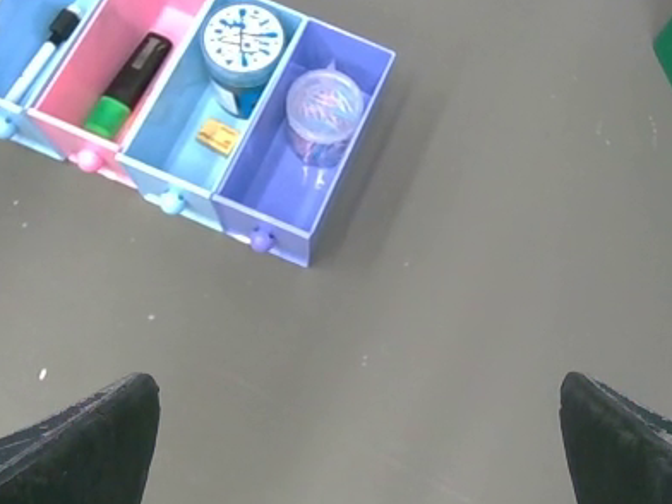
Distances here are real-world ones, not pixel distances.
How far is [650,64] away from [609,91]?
0.052 m

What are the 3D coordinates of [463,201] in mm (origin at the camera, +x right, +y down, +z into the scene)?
(108, -42, 564)

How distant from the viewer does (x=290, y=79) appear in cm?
54.8

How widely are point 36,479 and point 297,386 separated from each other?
42.8 cm

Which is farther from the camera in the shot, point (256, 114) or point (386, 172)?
point (386, 172)

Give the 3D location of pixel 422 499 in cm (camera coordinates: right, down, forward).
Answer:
(6.5, 18.6, 48.9)

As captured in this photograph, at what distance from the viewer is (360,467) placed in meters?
0.497

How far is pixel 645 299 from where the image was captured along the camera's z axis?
21.21 inches

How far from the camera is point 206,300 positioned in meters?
0.537

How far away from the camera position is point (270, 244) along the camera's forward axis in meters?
0.509

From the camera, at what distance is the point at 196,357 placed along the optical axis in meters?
0.522

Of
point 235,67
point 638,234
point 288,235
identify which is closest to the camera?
point 288,235

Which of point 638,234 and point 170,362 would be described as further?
point 638,234

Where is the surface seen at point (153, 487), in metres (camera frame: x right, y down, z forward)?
(-0.134, 0.174, 0.492)

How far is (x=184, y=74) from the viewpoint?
539mm

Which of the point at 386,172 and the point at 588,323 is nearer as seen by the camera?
the point at 588,323

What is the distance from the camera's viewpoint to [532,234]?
556mm

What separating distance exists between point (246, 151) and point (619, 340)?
0.331m

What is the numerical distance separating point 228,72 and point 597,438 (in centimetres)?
45.1

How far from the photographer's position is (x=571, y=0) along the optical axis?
62.8 cm

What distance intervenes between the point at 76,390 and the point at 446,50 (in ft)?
1.386

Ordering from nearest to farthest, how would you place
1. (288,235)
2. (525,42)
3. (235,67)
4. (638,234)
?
(288,235), (235,67), (638,234), (525,42)

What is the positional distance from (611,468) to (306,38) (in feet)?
1.562
